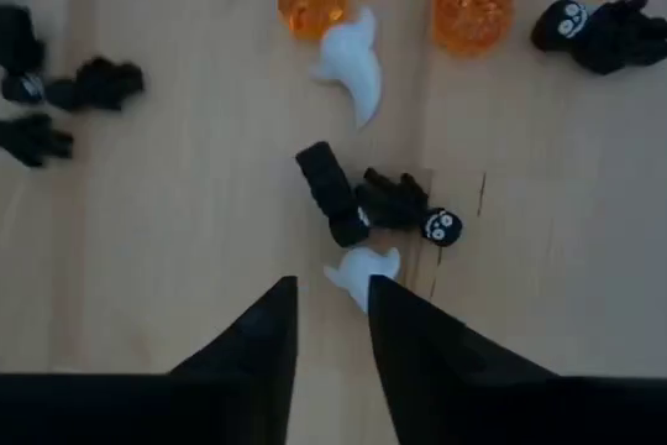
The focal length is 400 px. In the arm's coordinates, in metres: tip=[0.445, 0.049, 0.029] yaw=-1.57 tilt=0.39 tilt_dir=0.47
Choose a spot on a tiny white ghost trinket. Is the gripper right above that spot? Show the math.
Tiny white ghost trinket: at (360, 271)
Spot straight below the gripper: (337, 277)
Error right in the picture ≈ 0.007 m
Error up in the picture ≈ 0.003 m
Picture right, in the arm's axes = (cos(yaw), sin(yaw)) = (cos(-1.57), sin(-1.57)) = (0.001, -1.000)
Picture up, in the arm's axes = (-sin(yaw), cos(yaw)) = (1.000, 0.001)
Move = error right * picture right + error up * picture up = 0.007 * (0.001, -1.000) + 0.003 * (1.000, 0.001) = (0.003, -0.007) m
Target = tip + move = (0.445, 0.049) + (0.003, -0.007) = (0.448, 0.042) m
Distance to move = sqrt(0.003^2 + (-0.007)^2) = 0.008 m
Lined up (within 0.02 m)? 0.008 < 0.02, so yes
